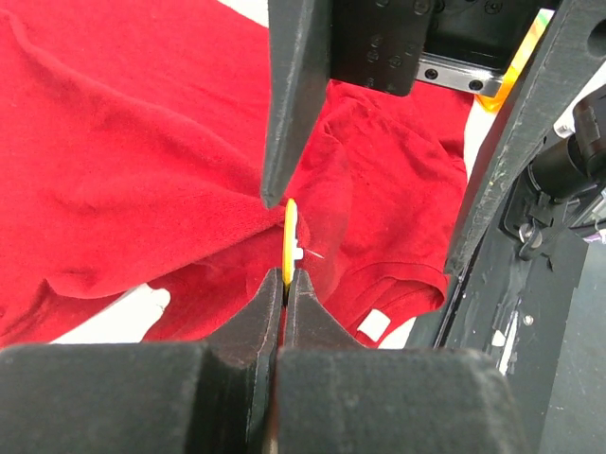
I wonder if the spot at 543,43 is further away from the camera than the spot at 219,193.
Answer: nope
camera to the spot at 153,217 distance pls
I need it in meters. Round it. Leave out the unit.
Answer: 0.31
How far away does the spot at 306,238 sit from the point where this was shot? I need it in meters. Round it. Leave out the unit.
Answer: 0.33
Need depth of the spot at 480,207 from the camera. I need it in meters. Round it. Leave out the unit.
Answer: 0.12
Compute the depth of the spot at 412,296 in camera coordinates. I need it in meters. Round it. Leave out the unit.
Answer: 0.36
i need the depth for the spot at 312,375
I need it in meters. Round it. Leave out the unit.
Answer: 0.03
